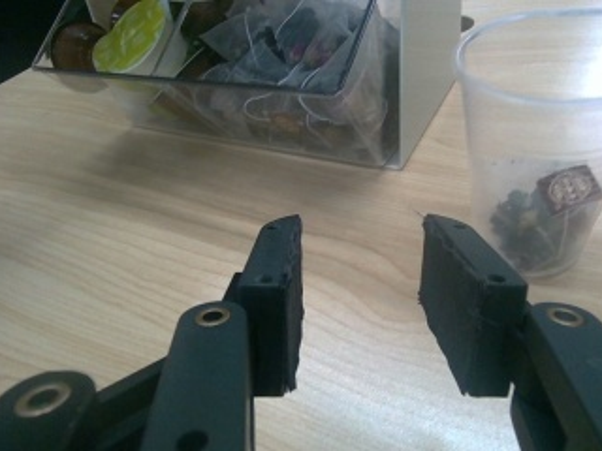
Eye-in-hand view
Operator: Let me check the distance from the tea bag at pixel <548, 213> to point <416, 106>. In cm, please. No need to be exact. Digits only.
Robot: 12
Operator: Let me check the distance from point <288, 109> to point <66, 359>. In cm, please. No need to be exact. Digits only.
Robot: 17
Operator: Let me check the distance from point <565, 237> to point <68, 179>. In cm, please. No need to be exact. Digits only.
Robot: 35
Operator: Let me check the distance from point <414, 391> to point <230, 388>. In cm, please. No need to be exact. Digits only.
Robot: 12
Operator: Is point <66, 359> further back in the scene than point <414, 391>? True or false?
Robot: True.
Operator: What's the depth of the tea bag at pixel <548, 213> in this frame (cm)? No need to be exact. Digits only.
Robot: 15
